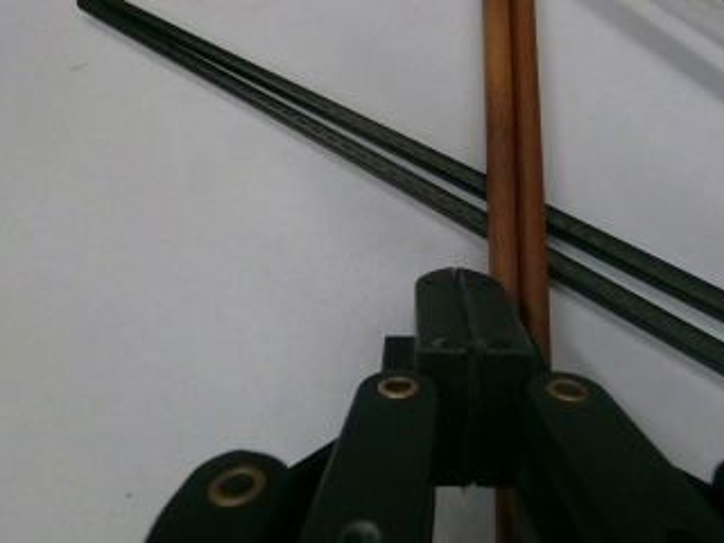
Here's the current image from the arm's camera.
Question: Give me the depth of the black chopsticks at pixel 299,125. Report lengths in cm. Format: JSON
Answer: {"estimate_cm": 13.4}

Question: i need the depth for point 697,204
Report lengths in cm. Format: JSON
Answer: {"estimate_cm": 11.4}

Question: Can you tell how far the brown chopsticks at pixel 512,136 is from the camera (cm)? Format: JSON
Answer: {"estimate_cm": 11.8}

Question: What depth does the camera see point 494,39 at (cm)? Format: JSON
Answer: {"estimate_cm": 12.7}

